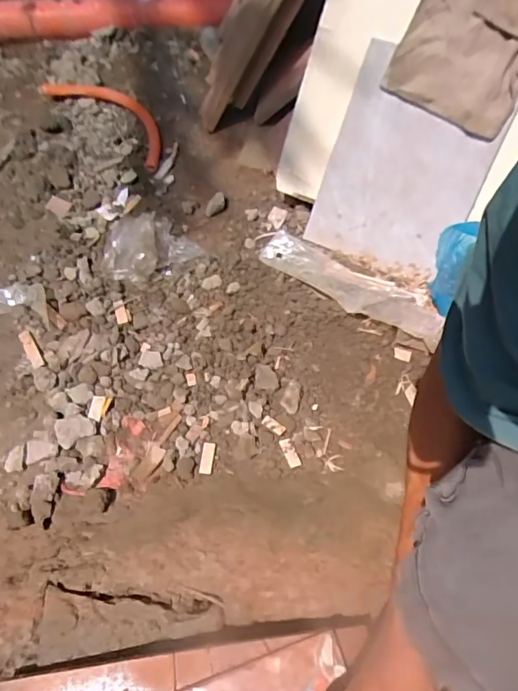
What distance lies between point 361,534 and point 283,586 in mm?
108

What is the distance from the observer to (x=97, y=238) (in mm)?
838

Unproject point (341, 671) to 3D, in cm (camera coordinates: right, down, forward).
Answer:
(7.9, 31.0, 45.0)

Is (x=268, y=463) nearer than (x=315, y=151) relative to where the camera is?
Yes

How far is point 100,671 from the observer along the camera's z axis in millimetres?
465

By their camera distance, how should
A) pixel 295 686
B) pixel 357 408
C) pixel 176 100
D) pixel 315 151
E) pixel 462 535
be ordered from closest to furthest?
pixel 462 535, pixel 295 686, pixel 357 408, pixel 315 151, pixel 176 100

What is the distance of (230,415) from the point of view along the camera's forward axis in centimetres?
65.1

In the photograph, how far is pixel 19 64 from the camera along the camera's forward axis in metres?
1.067

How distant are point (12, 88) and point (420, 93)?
0.894 meters

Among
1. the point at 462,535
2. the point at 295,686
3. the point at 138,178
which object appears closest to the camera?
the point at 462,535

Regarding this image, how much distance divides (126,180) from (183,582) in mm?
721

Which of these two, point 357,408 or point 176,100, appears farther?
point 176,100

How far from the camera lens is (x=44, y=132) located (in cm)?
98.8

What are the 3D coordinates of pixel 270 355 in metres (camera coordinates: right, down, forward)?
(0.017, 0.015, 0.701)

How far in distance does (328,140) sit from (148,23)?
0.652m

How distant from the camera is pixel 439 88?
0.628 meters

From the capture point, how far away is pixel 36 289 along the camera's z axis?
2.536 feet

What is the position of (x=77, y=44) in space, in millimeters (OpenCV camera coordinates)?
(-408, -677, 1064)

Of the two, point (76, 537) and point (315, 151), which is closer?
point (76, 537)

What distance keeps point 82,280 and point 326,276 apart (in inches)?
15.94

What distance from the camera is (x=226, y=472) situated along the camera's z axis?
24.80 inches

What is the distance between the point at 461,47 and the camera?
61.2 cm

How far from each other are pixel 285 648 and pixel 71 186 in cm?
85.1
